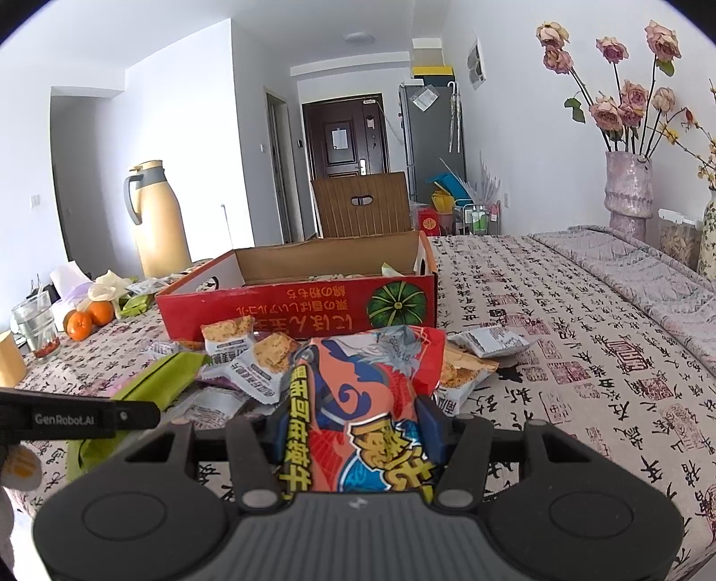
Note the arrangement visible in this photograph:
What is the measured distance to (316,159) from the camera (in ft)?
14.897

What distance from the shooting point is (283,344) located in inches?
11.05

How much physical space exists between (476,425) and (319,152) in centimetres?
514.5

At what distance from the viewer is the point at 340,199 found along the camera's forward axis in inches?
51.05

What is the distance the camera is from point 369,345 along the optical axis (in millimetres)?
153

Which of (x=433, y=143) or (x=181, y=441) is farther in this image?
(x=433, y=143)

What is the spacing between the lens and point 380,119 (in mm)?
4208

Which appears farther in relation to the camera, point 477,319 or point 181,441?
point 477,319

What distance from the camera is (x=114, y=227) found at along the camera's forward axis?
2.886 m

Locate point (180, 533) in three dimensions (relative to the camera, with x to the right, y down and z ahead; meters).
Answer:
(-0.030, 0.035, 0.042)

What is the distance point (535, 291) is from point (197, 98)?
3.276m

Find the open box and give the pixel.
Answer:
(309, 308)

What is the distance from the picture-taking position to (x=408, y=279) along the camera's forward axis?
0.309 metres

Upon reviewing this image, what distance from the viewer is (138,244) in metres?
0.706

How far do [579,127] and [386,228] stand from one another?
895mm

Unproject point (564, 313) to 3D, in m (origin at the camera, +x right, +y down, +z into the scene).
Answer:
(0.253, -0.011, 0.356)

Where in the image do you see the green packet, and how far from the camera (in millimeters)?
[157, 385], 205 millimeters

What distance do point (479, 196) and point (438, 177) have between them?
0.439 m
